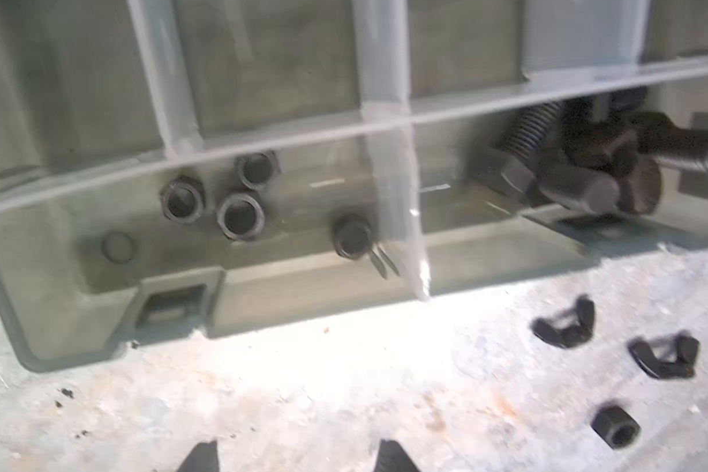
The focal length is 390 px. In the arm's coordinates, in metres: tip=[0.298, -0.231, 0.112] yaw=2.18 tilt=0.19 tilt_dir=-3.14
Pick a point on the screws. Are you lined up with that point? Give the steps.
Screws: pixel (602, 165)
Going straight down, the gripper lands at: (285, 319)
Error right in the image ≈ 0.139 m
Error up in the image ≈ 0.052 m
Image right, in the arm's axes = (cos(yaw), sin(yaw)) = (cos(2.18), sin(2.18)) = (-0.572, 0.820)
Image up, in the arm's axes = (-sin(yaw), cos(yaw)) = (-0.820, -0.572)
Move = error right × image right + error up × image up = 0.139 × (-0.572, 0.820) + 0.052 × (-0.820, -0.572) = (-0.122, 0.084) m
New position = tip + move = (0.298, -0.231) + (-0.122, 0.084) = (0.176, -0.147) m
Length of the move = √((-0.122)² + 0.084²) = 0.148 m
Lined up (within 0.02 m)? 0.148 ≥ 0.02, so no
